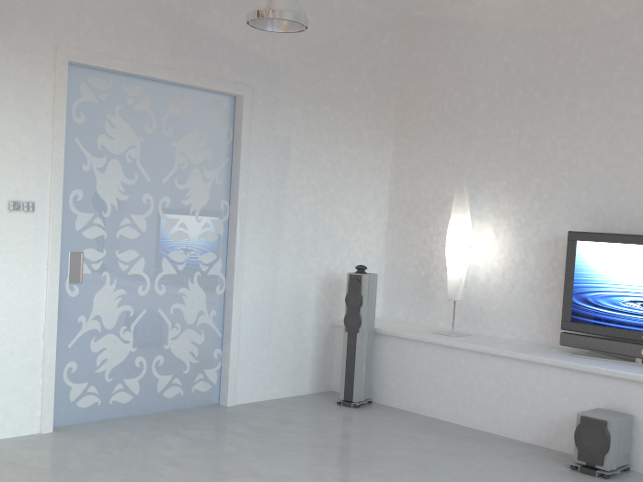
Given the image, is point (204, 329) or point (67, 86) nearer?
point (67, 86)

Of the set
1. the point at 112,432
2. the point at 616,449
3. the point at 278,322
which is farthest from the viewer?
the point at 278,322

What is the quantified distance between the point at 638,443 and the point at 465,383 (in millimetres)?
1441

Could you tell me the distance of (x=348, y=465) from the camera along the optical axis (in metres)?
5.09

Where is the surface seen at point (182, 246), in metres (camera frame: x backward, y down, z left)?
(-6.30, 0.04, 1.06)

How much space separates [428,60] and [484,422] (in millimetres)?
3307

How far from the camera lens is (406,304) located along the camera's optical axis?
297 inches

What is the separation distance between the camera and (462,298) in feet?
22.2

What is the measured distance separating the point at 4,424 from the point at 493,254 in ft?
13.0

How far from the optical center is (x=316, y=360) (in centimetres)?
721

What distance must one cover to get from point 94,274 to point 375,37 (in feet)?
11.1

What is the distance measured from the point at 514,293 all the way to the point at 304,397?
6.57 feet

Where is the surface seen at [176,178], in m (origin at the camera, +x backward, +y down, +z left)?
(-6.23, -0.46, 1.09)

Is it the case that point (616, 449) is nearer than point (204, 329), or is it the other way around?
point (616, 449)

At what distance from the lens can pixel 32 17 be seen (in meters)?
5.34

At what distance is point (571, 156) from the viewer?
20.8 ft

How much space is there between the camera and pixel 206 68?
625 centimetres

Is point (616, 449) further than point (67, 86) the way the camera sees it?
No

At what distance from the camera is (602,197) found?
613cm

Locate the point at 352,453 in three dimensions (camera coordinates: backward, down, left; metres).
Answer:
(-5.38, 1.41, -0.21)

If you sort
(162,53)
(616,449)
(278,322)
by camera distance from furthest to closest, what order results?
(278,322) > (162,53) > (616,449)

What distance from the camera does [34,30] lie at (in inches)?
211

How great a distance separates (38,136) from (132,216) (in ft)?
2.96
